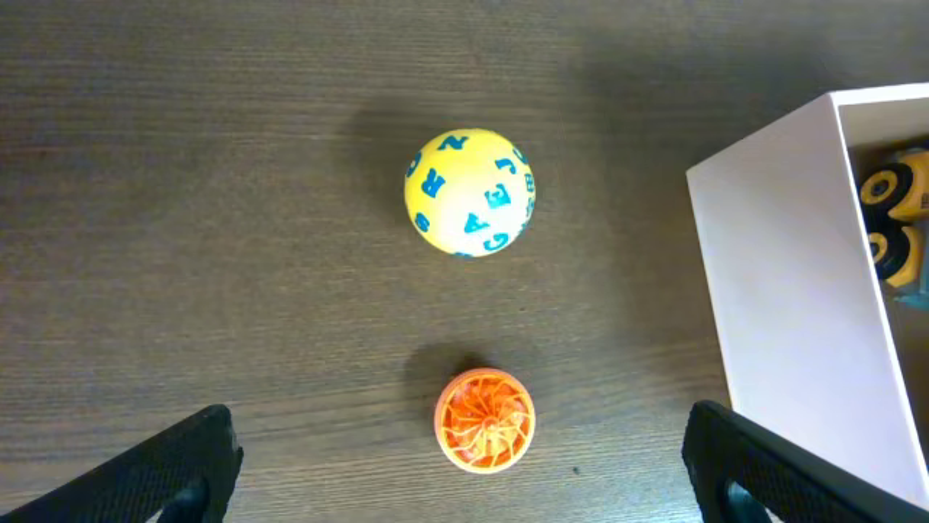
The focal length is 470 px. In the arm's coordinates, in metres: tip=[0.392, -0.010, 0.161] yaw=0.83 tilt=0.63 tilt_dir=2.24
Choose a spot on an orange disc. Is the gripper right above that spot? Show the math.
Orange disc: at (485, 411)
Where the gripper would land: (428, 374)
Offset right in the image: about 0.028 m
Offset up in the image: about -0.017 m
Image right, in the arm's axes = (cos(yaw), sin(yaw)) = (cos(0.83), sin(0.83)) = (0.675, 0.738)
Image up, in the arm's axes = (-sin(yaw), cos(yaw)) = (-0.738, 0.675)
Move = offset right * image right + offset up * image up = 0.028 * (0.675, 0.738) + (-0.017) * (-0.738, 0.675) = (0.031, 0.009) m
New position = tip + move = (0.392, -0.010) + (0.031, 0.009) = (0.423, -0.001) m
Distance to move = sqrt(0.031^2 + 0.009^2) = 0.032 m
Lined up (within 0.02 m)? 0.032 >= 0.02, so no
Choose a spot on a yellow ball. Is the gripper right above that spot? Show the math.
Yellow ball: at (469, 173)
Where the gripper would land: (428, 374)
Offset right in the image: about 0.013 m
Offset up in the image: about 0.094 m
Image right, in the arm's axes = (cos(yaw), sin(yaw)) = (cos(0.83), sin(0.83)) = (0.675, 0.738)
Image up, in the arm's axes = (-sin(yaw), cos(yaw)) = (-0.738, 0.675)
Move = offset right * image right + offset up * image up = 0.013 * (0.675, 0.738) + 0.094 * (-0.738, 0.675) = (-0.061, 0.073) m
New position = tip + move = (0.392, -0.010) + (-0.061, 0.073) = (0.331, 0.063) m
Distance to move = sqrt((-0.061)^2 + 0.073^2) = 0.095 m
Lined up (within 0.02 m)? 0.095 >= 0.02, so no
